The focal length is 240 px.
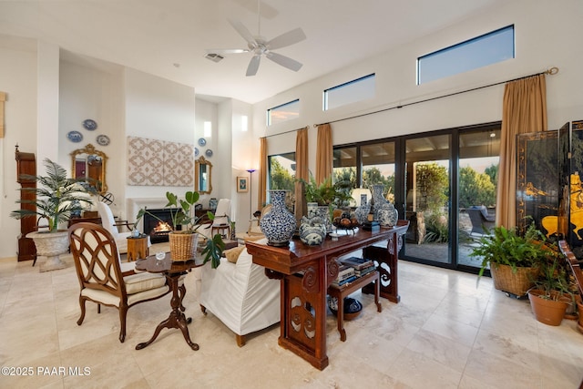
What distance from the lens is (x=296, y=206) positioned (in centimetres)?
210

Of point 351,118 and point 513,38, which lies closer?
point 513,38

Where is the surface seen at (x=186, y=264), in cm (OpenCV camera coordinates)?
(-87, 58, 201)

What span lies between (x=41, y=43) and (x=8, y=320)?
4.89 meters

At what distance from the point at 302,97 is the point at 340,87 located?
41.3 inches

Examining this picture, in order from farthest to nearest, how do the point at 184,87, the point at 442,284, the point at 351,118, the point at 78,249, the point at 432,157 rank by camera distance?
1. the point at 184,87
2. the point at 351,118
3. the point at 432,157
4. the point at 442,284
5. the point at 78,249

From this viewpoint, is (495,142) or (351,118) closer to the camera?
(495,142)

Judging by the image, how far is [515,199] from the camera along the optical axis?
3.32 meters

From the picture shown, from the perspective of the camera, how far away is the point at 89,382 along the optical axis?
164cm

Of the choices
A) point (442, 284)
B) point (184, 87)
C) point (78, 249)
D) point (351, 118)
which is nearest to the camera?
point (78, 249)

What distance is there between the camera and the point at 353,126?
5.20m

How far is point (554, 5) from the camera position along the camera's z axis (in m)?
3.14

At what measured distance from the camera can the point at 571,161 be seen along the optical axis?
2.70m

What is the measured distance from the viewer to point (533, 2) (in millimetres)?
3273

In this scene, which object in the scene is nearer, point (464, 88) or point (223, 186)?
point (464, 88)

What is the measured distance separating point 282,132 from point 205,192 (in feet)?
9.65

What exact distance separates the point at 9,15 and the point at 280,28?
4278 millimetres

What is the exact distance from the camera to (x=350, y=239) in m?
2.09

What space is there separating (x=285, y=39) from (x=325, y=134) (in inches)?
104

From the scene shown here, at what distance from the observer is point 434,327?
2.32m

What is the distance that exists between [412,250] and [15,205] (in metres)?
7.51

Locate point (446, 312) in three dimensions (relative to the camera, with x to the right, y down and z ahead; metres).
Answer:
(1.66, 1.27, 2.60)

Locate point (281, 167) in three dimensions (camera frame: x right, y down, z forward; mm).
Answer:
(-280, -801, 7117)
